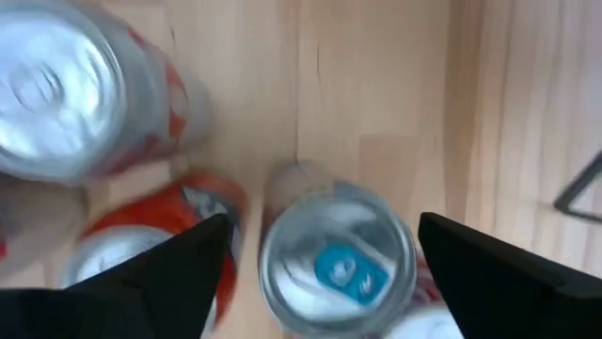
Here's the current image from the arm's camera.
pixel <358, 270> distance from viewpoint = 9.6 centimeters
pixel <331, 142> range from camera = 22.7 centimeters
pixel <483, 193> ↔ pixel <444, 264> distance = 18.8 centimeters
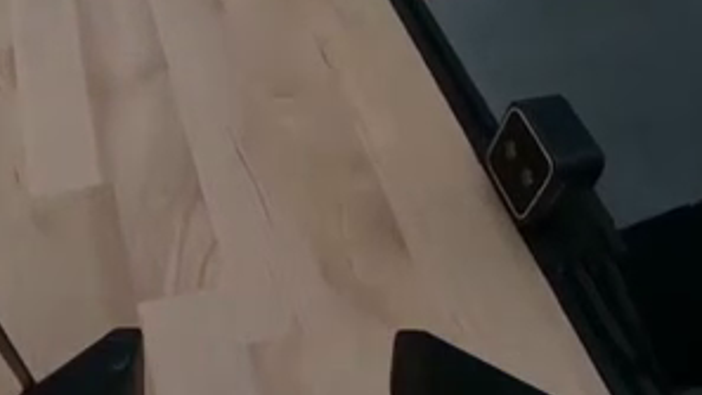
pixel <145, 57> distance from viewpoint = 46.2 centimeters
pixel <282, 88> range from camera = 45.4 centimeters
pixel <613, 124> ↔ pixel <282, 88> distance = 130.1 centimeters
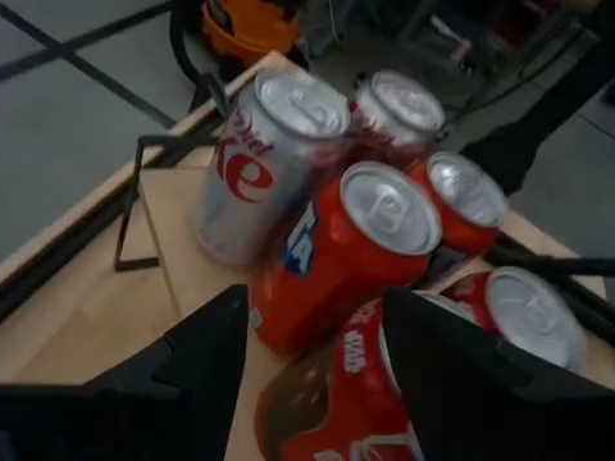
pixel <495, 195> distance from viewpoint = 24.5 centimeters
pixel <422, 72> range from camera = 313.1 centimeters
pixel <214, 369> ↔ pixel <422, 72> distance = 339.6 centimeters
